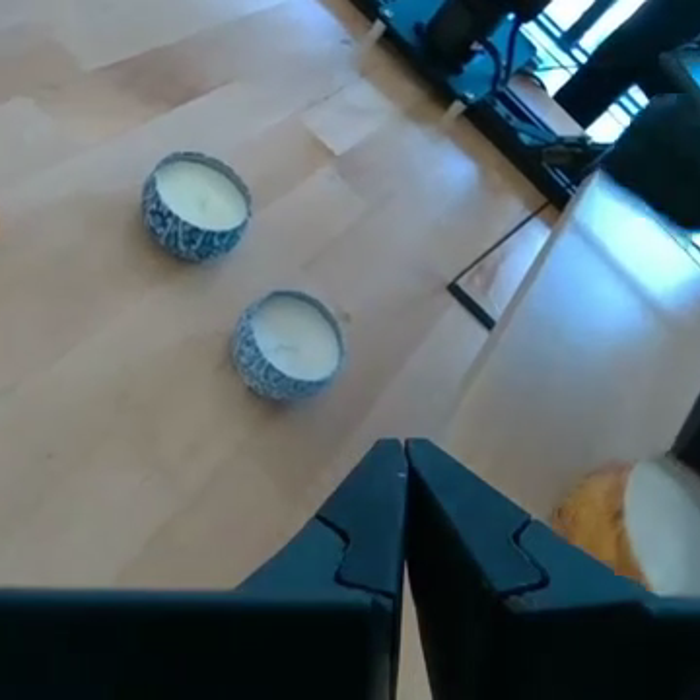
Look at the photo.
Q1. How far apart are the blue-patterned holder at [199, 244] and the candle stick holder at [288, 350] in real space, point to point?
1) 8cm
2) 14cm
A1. 1

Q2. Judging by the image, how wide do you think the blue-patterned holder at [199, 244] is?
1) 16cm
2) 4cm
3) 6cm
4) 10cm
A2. 3

